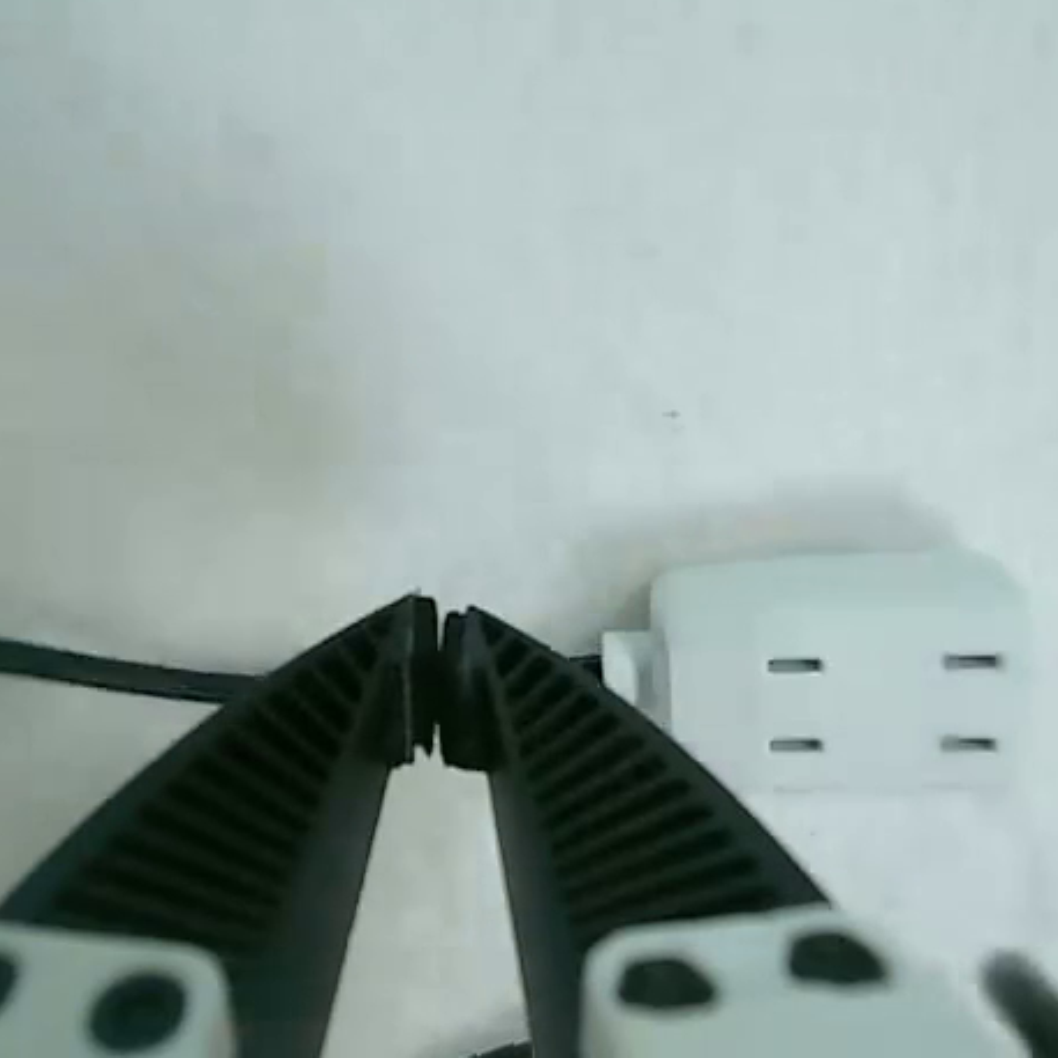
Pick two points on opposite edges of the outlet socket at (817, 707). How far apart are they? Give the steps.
Real size ≈ 3.4 cm
Endpoints: (816, 555), (818, 791)
Size in pixels = √((818 − 816)² + (791 − 555)²) = 236 px
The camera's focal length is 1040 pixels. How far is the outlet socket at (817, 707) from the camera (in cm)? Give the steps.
Depth = focal length × real size / size in pixels = 1040 × 3.4 / 236 = 15.0 cm
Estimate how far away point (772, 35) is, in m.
0.134
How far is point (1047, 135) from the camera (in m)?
0.137
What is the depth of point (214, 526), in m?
0.159
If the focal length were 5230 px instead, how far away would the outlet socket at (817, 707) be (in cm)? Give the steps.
Depth = focal length × real size / size in pixels = 5230 × 3.4 / 236 = 75.3 cm
